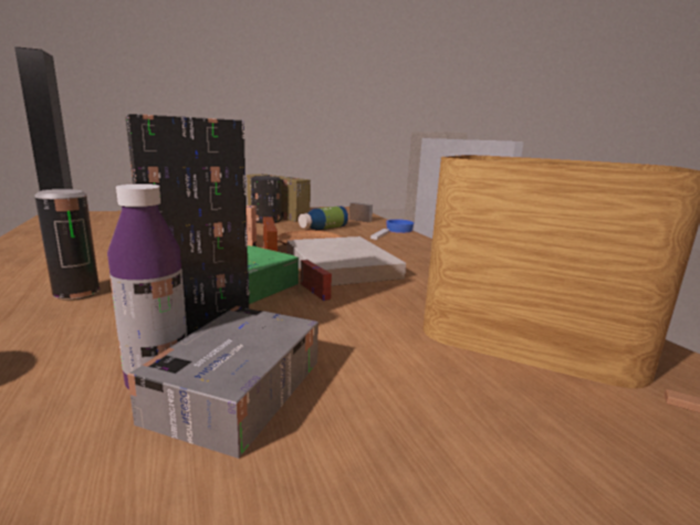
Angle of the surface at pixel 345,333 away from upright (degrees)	90°
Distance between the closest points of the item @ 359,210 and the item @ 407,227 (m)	0.070 metres
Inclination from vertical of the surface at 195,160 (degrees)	0°
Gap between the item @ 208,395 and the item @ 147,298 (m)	0.006 metres
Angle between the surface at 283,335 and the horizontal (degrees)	0°
